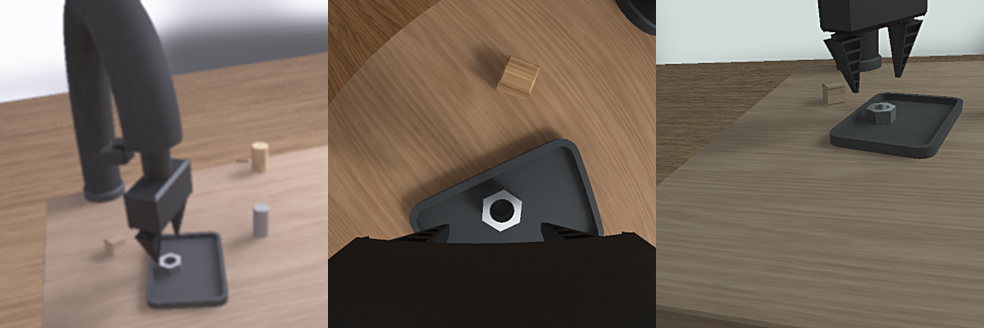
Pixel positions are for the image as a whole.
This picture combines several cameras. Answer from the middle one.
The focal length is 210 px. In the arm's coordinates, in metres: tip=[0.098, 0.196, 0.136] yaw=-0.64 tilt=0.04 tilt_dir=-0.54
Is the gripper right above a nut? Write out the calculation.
Nut: pixel (504, 219)
Spot straight below the gripper: (492, 208)
Offset right in the picture ≈ 0.010 m
Offset up in the picture ≈ -0.008 m
Picture right, in the arm's axes = (cos(yaw), sin(yaw)) = (cos(-0.64), sin(-0.64)) = (0.802, -0.597)
Picture up, in the arm's axes = (-sin(yaw), cos(yaw)) = (0.597, 0.802)
Move = offset right × picture right + offset up × picture up = 0.010 × (0.802, -0.597) + (-0.008) × (0.597, 0.802) = (0.003, -0.012) m
Goal = tip + move = (0.098, 0.196) + (0.003, -0.012) = (0.101, 0.184) m
Distance to move = √(0.003² + (-0.012)²) = 0.012 m
Lined up (within 0.02 m)? 0.012 < 0.02, so yes
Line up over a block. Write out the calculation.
Block: pixel (517, 77)
Spot straight below the gripper: (492, 208)
Offset right in the picture ≈ 0.020 m
Offset up in the picture ≈ 0.110 m
Picture right, in the arm's axes = (cos(yaw), sin(yaw)) = (cos(-0.64), sin(-0.64)) = (0.802, -0.597)
Picture up, in the arm's axes = (-sin(yaw), cos(yaw)) = (0.597, 0.802)
Move = offset right × picture right + offset up × picture up = 0.020 × (0.802, -0.597) + 0.110 × (0.597, 0.802) = (0.082, 0.076) m
Goal = tip + move = (0.098, 0.196) + (0.082, 0.076) = (0.180, 0.272) m
Distance to move = √(0.082² + 0.076²) = 0.112 m
Lined up already (within 0.02 m)? 0.112 ≥ 0.02, so no
